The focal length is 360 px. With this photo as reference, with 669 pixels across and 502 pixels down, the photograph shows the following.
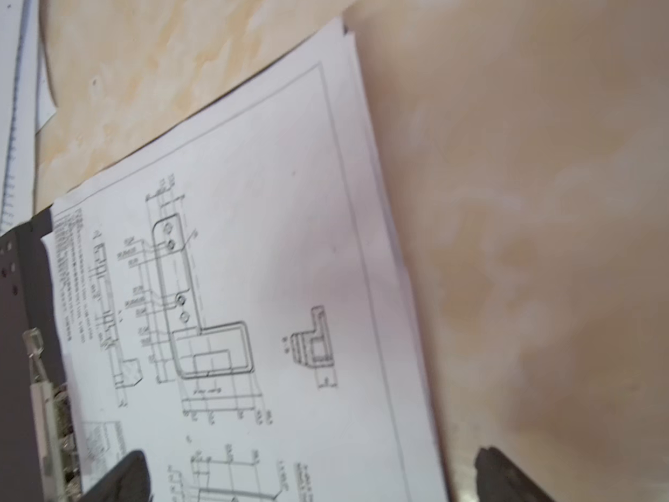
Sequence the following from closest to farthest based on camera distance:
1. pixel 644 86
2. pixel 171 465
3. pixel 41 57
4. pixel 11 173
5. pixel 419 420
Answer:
pixel 644 86, pixel 419 420, pixel 171 465, pixel 41 57, pixel 11 173

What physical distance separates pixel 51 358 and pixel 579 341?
28.0cm

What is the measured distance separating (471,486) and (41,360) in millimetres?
263

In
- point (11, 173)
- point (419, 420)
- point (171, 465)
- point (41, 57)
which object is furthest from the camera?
point (11, 173)

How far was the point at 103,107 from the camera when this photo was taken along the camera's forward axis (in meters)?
0.199

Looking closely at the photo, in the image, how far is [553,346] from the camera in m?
0.105

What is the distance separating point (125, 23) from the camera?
0.190 m

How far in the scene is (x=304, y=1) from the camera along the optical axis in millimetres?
141

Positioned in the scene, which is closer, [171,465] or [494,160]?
[494,160]

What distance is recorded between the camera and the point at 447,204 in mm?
118

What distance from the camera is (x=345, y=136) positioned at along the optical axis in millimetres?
133

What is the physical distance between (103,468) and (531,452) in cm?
21.9

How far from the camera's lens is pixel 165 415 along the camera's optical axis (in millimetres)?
174

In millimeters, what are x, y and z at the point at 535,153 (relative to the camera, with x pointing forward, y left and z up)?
(108, -57, 26)

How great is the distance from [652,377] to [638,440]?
0.016 metres

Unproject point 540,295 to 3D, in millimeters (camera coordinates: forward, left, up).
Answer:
(107, -58, -12)

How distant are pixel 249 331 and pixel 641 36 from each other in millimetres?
149

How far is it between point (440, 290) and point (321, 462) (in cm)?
7.7

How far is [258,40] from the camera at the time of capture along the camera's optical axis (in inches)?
5.93

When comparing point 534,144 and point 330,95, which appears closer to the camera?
point 534,144

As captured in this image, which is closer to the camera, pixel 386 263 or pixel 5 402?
pixel 386 263

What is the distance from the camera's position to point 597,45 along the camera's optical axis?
0.335 ft

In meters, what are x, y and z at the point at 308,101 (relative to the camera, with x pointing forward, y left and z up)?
(0.140, 0.010, 0.053)
